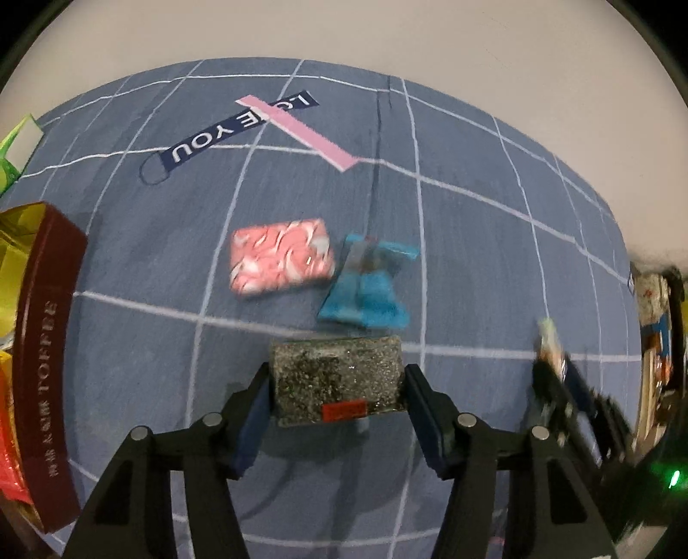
1. How much more depth does the blue wrapped snack @ 366,288 have than the red label @ 345,410?
(A) 2.7 centimeters
(B) 6.1 centimeters
(C) 4.1 centimeters
(D) 9.2 centimeters
C
2. Could you estimate how far the pink strip @ 297,128 is from the camera?
(A) 9.1 centimeters
(B) 17.5 centimeters
B
3. When you look at this photo, can you tell me which of the two, the point at 315,514 or the blue grid cloth @ 494,257, is positioned farther away from the camera that took it?
(A) the blue grid cloth @ 494,257
(B) the point at 315,514
A
4. Depth estimate for the pink patterned packet @ 282,262, please.
(A) 11.9 centimeters
(B) 19.4 centimeters
(C) 7.4 centimeters
(D) 31.5 centimeters
A
5. which one is more distant the point at 355,382 or the point at 442,330
(A) the point at 442,330
(B) the point at 355,382
A
